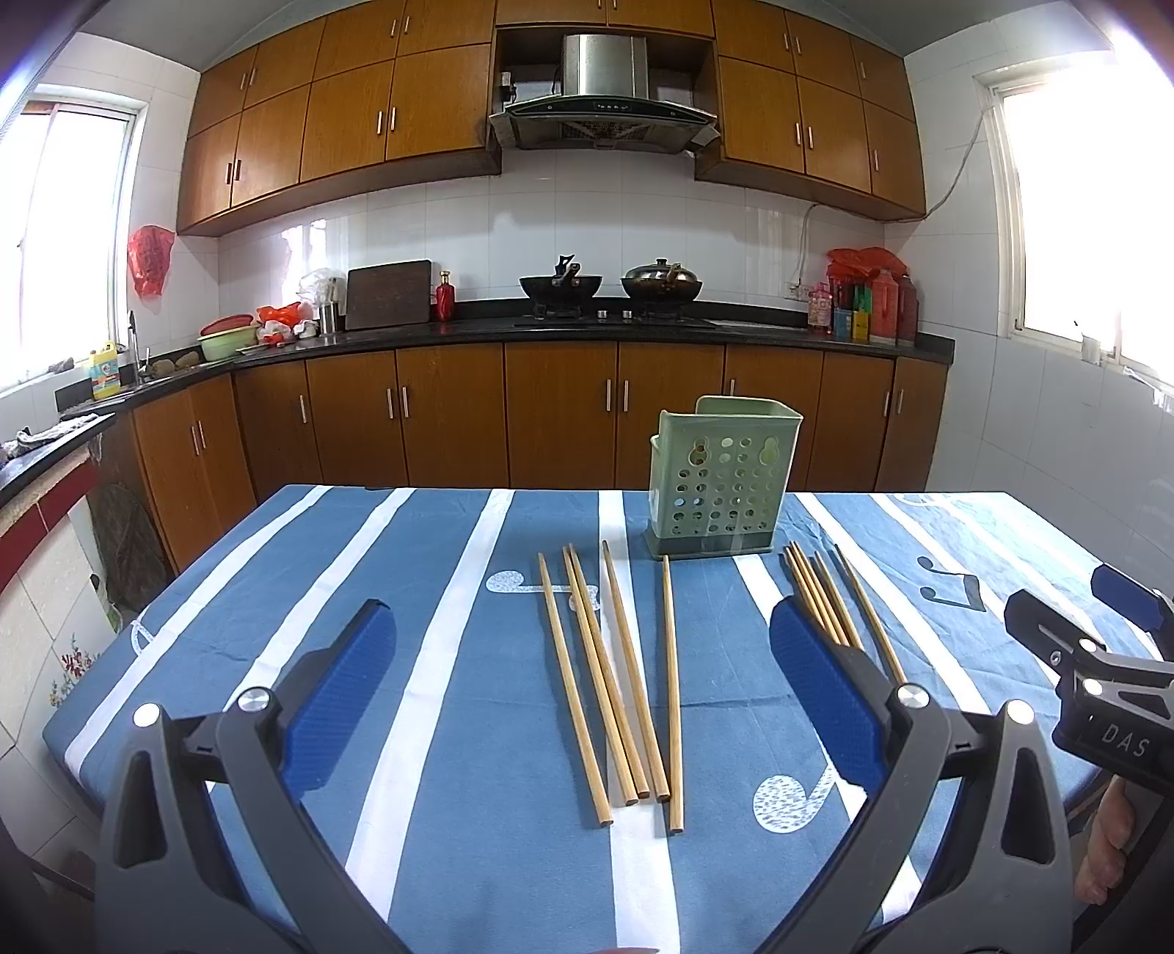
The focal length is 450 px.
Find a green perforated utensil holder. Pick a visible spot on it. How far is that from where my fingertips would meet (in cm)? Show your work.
Where the fingertips would meet: at (585, 596), depth ≈ 13.1 cm
Green perforated utensil holder: at (720, 478), depth ≈ 39.4 cm
Forward = object depth - fingertip depth = 39.4 - 13.1 = 26.3 cm
Right of the fingertips ≈ 12.1 cm
Down from the fingertips ≈ -3.6 cm
Straight-line distance = sqrt(forward^2 + right^2 + down^2) = sqrt(26.3^2 + 12.1^2 + (-3.6)^2) = 29.2 cm
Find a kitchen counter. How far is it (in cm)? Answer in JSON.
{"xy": [587, 330], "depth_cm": 142.9}
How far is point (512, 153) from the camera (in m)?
1.639
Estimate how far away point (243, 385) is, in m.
1.393
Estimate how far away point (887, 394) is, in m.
1.556
